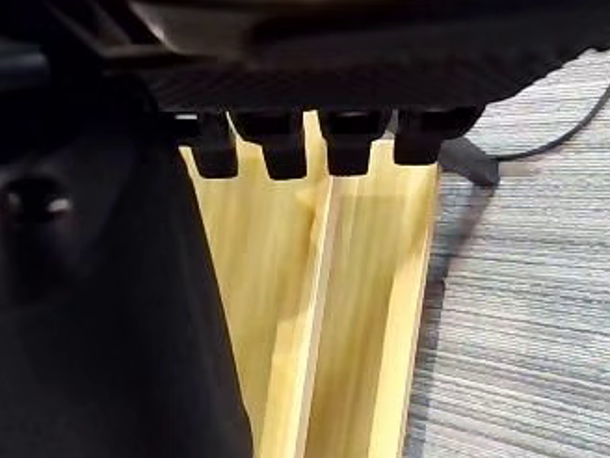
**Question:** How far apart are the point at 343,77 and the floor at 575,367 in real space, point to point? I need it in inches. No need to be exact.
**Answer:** Approximately 22 in.

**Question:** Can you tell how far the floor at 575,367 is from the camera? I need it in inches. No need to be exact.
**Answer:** Approximately 21 in.

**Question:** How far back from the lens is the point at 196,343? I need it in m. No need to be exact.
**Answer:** Somewhere near 0.06 m.

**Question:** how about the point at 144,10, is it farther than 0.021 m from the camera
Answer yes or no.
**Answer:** Yes

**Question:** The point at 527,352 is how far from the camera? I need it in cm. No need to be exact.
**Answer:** It's about 57 cm away.

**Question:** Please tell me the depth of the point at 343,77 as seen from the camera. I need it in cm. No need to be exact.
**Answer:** 6 cm, roughly.

